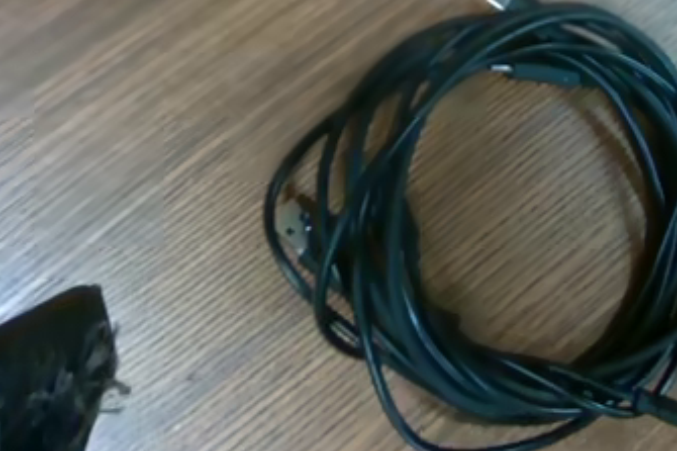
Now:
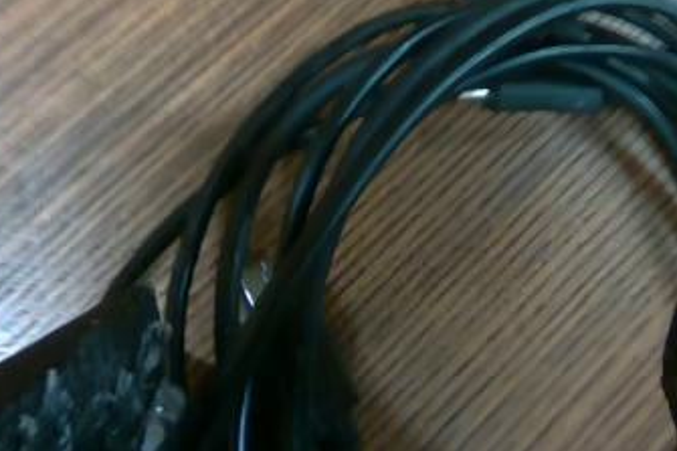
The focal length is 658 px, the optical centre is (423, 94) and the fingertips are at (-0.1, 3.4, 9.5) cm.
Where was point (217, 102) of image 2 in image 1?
[352, 61]
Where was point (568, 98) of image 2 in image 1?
[558, 75]
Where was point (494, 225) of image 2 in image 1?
[509, 153]
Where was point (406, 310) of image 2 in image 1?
[451, 197]
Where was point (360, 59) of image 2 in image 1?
[434, 44]
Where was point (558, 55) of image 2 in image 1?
[552, 48]
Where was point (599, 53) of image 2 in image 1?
[578, 50]
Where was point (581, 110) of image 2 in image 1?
[566, 84]
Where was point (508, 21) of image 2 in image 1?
[519, 24]
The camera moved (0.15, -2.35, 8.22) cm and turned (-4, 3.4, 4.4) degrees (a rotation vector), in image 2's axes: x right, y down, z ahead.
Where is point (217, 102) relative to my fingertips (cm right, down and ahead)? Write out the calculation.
In image 1: (352, 61)
Lens distortion: small
Corrected for the turn = (352, 61) rotated by (4, -3.4, -4.4) degrees = (308, 21)
Disparity in x = 308 − 217 = 91 px
Pixels from centre = 308 − 423 = -115 px
Depth = (focal length × move right − pixels from centre × move ahead) / disparity = (658 × 0.15 − (-115) × 8.22) / 91 = (98.7 − (-945.3)) / 91 = 1044 / 91 = 11.5 cm
Right of the camera = (x − centre x) × depth / focal length = (217 − 423) × 11.5 / 658 = -3.6 cm
Down from the camera = (y − centre y) × depth / focal length = (102 − 94) × 11.5 / 658 = 0.1 cm
Offset = (right, down, depth) − fingertips = (-3.6, 0.1, 11.5) − (-0.1, 3.4, 9.5) = (-3.5, -3.3, 2.0) cm
Between the fingers? no
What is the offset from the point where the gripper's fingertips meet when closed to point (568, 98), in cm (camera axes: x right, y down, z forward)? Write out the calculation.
In image 1: (558, 75)
Lens distortion: small
Corrected for the turn = (558, 75) rotated by (4, -3.4, -4.4) degrees = (515, 21)
Disparity in y = 21 − 98 = -77 px
Pixels from centre = 21 − 94 = -73 px
Depth = (focal length × move down − pixels from centre × move ahead) / disparity = (658 × (-2.35) − (-73) × 8.22) / (-77) = (-1546.3 − (-600.06)) / (-77) = -946.24 / (-77) = 12.3 cm
Right of the camera = (x − centre x) × depth / focal length = (568 − 423) × 12.3 / 658 = 2.7 cm
Down from the camera = (y − centre y) × depth / focal length = (98 − 94) × 12.3 / 658 = 0.1 cm
Offset = (right, down, depth) − fingertips = (2.7, 0.1, 12.3) − (-0.1, 3.4, 9.5) = (2.8, -3.3, 2.8) cm
Between the fingers? no
